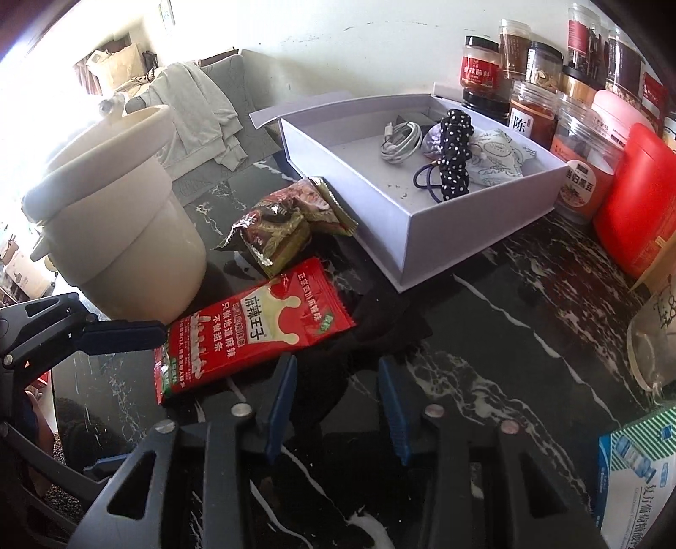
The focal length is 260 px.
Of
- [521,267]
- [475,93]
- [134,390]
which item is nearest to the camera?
[134,390]

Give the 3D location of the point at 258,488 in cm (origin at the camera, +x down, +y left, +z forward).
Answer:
(10.3, 4.1, 10.0)

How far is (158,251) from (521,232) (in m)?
0.27

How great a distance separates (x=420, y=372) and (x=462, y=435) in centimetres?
7.0

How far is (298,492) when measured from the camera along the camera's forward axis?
99 mm

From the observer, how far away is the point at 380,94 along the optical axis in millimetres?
498

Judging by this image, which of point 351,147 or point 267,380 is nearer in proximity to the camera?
point 267,380

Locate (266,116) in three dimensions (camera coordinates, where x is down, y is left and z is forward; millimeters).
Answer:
(-339, 138, 409)

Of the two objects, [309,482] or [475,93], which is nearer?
[309,482]

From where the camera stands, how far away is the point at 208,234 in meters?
0.22

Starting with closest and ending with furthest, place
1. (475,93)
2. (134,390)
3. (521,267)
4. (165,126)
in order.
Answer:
(165,126), (134,390), (521,267), (475,93)

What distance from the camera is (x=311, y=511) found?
93 mm

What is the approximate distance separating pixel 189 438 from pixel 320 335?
0.273 ft

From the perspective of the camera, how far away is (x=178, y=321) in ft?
0.50

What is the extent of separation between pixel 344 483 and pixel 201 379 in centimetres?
9.5

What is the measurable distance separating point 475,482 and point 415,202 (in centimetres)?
21.0

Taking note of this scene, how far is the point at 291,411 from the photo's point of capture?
12.5 cm

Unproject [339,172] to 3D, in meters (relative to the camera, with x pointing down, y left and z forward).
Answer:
(-0.081, -0.001, 0.166)

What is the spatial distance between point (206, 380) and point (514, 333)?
18.8 centimetres

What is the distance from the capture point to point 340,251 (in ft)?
0.61

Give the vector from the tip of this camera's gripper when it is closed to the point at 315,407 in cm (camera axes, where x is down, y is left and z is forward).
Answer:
(2.5, 1.3, -0.3)

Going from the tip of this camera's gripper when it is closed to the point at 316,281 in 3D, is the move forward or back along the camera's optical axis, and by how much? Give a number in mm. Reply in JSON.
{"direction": "forward", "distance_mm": 26}

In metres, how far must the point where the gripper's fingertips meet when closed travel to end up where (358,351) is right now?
0.02

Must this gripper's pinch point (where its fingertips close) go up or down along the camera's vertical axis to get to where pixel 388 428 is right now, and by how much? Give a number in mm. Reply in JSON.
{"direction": "down", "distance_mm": 33}

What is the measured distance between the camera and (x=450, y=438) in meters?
0.06

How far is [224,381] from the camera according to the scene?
137mm
